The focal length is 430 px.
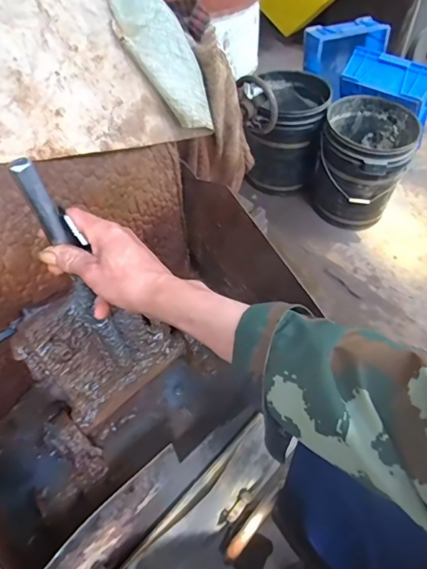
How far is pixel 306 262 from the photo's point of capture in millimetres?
1718

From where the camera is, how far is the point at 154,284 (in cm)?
37.9

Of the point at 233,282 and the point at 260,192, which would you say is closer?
the point at 233,282

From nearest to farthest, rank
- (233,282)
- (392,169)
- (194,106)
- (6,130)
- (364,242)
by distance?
(6,130), (194,106), (233,282), (392,169), (364,242)

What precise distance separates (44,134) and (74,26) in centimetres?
12.9

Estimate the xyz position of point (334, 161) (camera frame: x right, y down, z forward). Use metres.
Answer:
(0.470, -0.474, 1.615)

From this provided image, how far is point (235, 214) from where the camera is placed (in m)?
0.563

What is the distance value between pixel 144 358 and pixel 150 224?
0.189m

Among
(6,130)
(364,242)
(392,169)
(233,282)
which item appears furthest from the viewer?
(364,242)

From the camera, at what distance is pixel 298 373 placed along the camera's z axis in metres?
0.317

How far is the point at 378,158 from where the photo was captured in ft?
4.875

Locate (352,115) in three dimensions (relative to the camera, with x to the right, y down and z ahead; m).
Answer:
(0.590, -0.713, 1.756)

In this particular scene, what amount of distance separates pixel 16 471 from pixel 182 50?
58.6 centimetres

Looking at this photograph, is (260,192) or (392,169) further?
(260,192)

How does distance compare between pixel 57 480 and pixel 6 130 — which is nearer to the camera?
pixel 6 130

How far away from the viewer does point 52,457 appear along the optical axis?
603 mm

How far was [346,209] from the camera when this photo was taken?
1760 millimetres

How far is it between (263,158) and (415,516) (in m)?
1.714

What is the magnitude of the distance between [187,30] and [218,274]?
0.345m

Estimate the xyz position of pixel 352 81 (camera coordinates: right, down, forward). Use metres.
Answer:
(0.577, -0.839, 1.712)

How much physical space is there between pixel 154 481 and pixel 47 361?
184 mm

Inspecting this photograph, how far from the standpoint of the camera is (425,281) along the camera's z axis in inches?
65.17

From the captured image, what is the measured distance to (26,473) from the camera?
23.45 inches
